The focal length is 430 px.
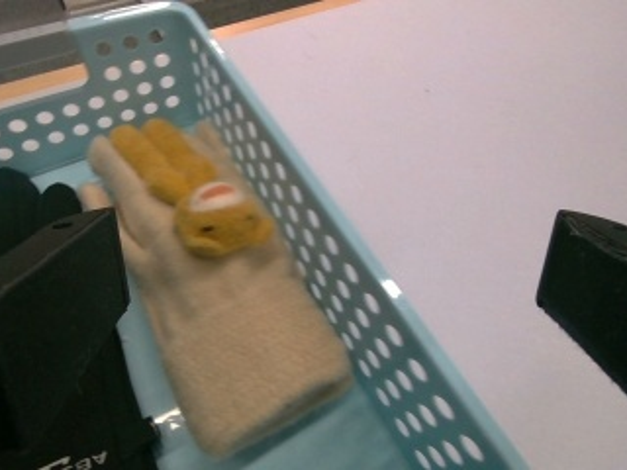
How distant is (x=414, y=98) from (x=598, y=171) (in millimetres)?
148

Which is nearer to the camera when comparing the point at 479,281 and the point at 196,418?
the point at 196,418

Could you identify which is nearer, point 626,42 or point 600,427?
point 600,427

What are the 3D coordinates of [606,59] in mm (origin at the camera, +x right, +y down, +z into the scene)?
(276, -165, 403)

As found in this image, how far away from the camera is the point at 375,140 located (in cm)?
31.3

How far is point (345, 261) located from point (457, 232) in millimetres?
129

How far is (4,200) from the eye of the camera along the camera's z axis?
0.22 meters

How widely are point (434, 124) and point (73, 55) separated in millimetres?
246

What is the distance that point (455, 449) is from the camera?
0.510ft

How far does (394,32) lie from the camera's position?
38.9 cm

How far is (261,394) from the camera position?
172 mm

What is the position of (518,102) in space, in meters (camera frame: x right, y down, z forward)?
(0.170, -0.110, 0.355)

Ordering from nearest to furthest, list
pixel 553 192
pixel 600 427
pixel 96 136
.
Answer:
pixel 600 427
pixel 96 136
pixel 553 192

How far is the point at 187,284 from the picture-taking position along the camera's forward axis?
0.19m

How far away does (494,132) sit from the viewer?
1.091ft

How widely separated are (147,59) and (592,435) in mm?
322

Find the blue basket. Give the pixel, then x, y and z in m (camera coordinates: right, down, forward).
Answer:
[361, 284], at (0.019, 0.020, 0.173)

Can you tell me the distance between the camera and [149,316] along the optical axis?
0.20 meters
